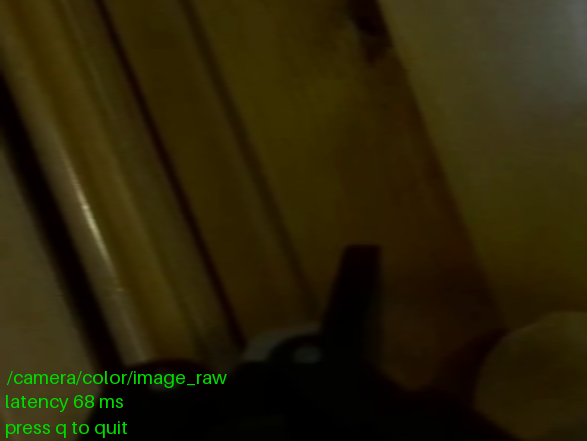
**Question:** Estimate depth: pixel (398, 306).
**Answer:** 0.201 metres

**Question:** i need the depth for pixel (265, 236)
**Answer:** 0.208 metres

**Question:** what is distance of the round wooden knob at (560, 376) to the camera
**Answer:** 0.184 metres

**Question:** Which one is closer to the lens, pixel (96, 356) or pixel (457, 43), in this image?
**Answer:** Pixel (457, 43)

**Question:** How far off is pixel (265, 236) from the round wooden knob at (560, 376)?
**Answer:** 0.081 metres

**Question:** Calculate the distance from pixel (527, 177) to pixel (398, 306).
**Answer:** 0.046 metres

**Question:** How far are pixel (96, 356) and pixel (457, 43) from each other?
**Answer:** 0.122 metres

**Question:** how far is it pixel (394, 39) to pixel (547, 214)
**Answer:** 0.057 metres

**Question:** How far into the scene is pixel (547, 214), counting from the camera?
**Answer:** 0.187 metres

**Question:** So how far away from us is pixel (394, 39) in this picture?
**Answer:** 0.193 metres

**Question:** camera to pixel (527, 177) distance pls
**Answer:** 0.187 metres

